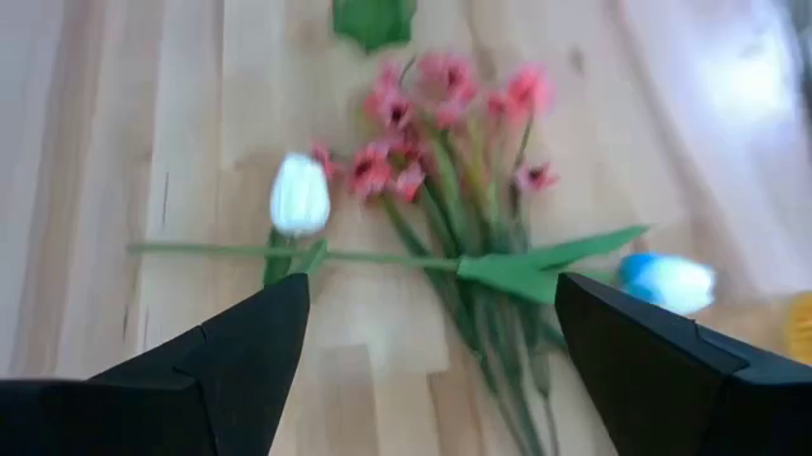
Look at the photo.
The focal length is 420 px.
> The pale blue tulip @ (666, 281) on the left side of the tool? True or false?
false
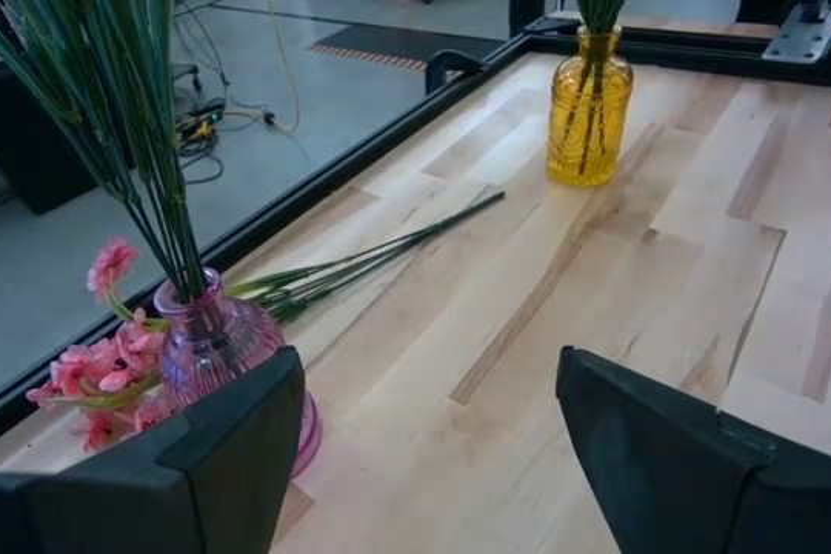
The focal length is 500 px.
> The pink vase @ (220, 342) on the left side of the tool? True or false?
true
